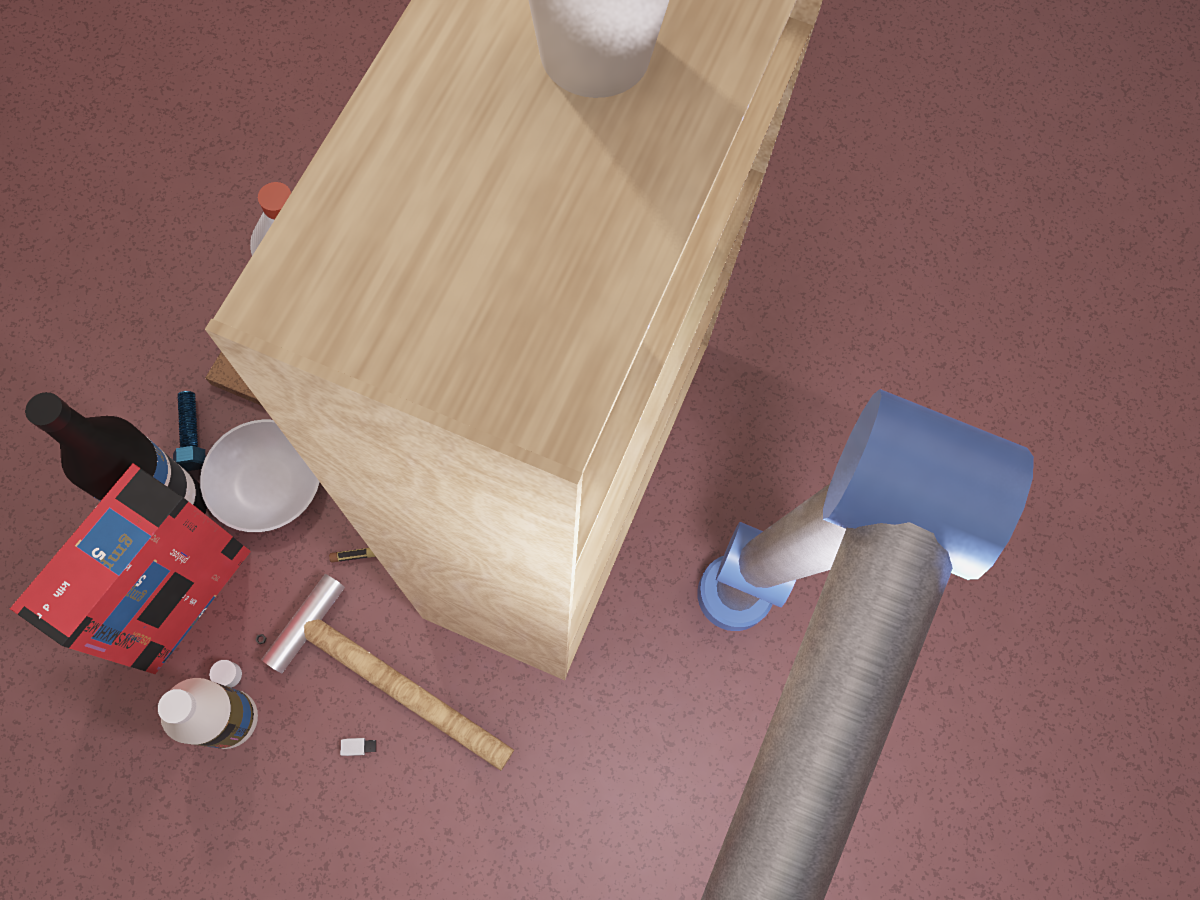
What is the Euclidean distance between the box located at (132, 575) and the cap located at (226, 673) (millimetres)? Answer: I'd say 190 mm.
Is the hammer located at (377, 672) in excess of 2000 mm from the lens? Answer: No
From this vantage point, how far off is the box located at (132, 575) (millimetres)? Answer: Depth: 907 mm.
